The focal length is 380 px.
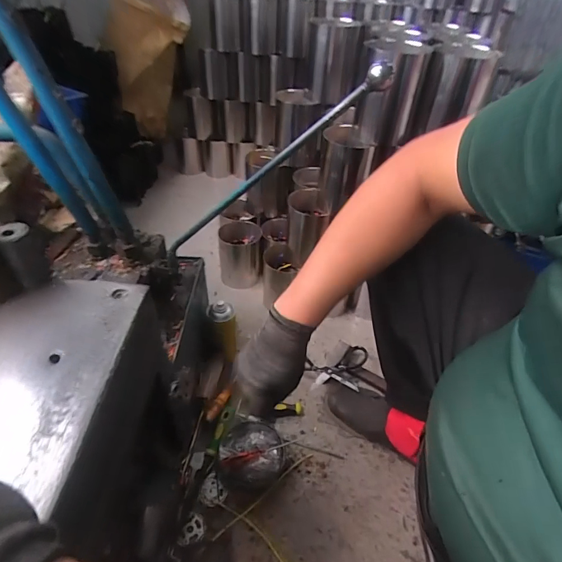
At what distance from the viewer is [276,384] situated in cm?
48.6

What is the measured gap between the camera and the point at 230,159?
5.247ft

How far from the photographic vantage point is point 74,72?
1220 mm

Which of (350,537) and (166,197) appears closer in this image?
(350,537)

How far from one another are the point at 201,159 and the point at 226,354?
992mm

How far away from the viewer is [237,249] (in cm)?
105.0

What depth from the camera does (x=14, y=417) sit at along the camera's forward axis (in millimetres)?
348

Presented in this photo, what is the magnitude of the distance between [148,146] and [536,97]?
143.0 centimetres

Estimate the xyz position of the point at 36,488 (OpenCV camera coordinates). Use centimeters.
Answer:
(-19.4, 16.5, 30.5)

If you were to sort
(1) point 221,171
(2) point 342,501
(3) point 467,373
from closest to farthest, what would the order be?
(3) point 467,373 < (2) point 342,501 < (1) point 221,171

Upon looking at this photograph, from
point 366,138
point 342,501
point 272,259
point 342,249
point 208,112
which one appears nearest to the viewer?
point 342,249

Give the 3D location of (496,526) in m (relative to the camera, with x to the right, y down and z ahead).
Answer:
(0.144, 0.164, 0.256)

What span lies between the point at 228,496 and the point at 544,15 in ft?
3.212

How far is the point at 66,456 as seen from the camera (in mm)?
323

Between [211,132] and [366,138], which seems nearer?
[366,138]

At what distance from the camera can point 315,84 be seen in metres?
0.941

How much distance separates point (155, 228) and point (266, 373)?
117.4 centimetres

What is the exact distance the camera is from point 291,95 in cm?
102.2

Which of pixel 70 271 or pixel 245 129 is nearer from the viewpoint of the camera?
pixel 70 271

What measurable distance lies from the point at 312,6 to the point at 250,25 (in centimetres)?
21.2

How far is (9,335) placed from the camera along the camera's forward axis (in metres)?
0.412

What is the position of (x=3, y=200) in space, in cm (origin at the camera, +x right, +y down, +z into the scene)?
(-43.8, -12.8, 60.5)

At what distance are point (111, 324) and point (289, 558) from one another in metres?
0.499
